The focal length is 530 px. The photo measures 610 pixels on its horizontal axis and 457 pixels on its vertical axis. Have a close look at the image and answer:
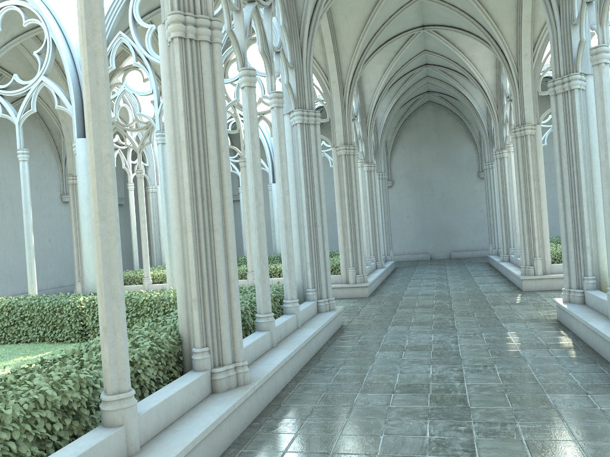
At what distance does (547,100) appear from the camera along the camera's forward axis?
974 inches

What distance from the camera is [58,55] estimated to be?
14.9 m

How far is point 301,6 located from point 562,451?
8158 mm

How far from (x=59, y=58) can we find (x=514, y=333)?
45.5 ft

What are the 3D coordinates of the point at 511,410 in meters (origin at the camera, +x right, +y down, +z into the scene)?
(1.98, 1.74, 5.06)

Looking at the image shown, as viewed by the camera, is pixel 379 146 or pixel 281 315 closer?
pixel 281 315

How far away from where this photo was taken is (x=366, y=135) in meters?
18.6

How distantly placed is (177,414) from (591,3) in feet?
25.5

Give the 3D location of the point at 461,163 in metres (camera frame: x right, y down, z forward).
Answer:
(7.61, -3.18, 25.73)

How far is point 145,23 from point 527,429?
9857 millimetres

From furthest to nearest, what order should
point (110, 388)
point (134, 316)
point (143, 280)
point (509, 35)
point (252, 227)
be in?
point (143, 280) > point (509, 35) > point (134, 316) > point (252, 227) > point (110, 388)

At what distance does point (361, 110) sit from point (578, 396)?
1428 cm

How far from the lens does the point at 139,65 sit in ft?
34.9

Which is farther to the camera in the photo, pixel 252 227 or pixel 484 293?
pixel 484 293

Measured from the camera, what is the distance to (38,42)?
1448cm

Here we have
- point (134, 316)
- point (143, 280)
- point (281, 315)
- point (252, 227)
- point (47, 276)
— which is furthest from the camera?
point (47, 276)

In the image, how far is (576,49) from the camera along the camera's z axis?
8464mm

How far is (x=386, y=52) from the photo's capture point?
1707cm

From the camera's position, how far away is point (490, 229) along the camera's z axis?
69.2 ft

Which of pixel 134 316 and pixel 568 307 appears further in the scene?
pixel 134 316

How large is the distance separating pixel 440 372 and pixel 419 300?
6.31 metres

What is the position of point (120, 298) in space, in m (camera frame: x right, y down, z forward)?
(-1.32, 0.50, 3.78)

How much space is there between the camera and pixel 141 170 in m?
15.9
